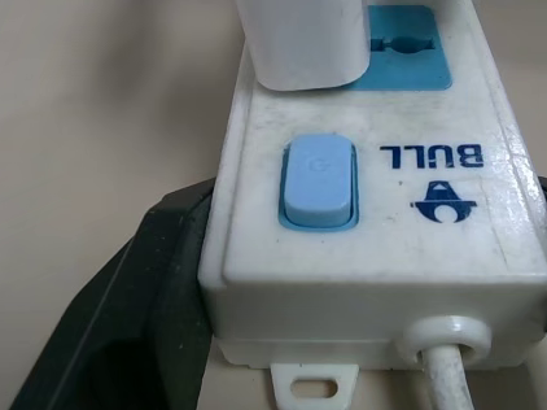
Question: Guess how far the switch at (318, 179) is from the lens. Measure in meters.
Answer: 0.085

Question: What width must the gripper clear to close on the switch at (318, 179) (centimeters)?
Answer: 1.1

